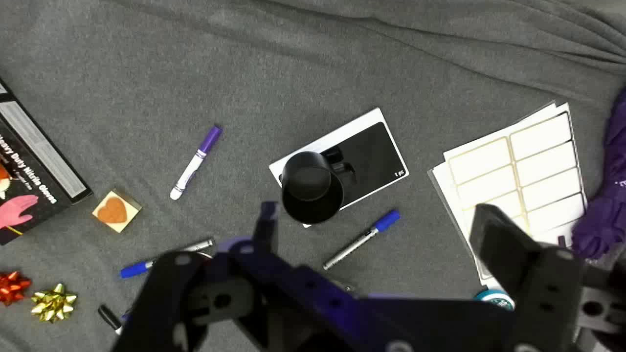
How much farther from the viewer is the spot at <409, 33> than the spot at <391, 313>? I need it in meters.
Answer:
The spot at <409, 33> is farther by 0.442 m.
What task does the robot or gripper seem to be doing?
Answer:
It seems to be handling or sorting small household items laid out on a grey cloth.
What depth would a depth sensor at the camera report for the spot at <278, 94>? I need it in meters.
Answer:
Around 0.550 m.
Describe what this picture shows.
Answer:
Seen from above, a black mug, several markers, sheets of blank labels, gift bows, a box of nitrile gloves and other small items lie on a grey cloth, with dark gripper parts along the bottom edge.
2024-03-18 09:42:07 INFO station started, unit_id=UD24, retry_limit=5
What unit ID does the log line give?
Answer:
UD24
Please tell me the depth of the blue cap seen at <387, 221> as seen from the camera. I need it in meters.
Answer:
Roughly 0.612 m.
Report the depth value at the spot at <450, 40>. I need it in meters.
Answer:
I'd estimate 0.538 m.
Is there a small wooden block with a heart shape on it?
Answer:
Yes, there is.
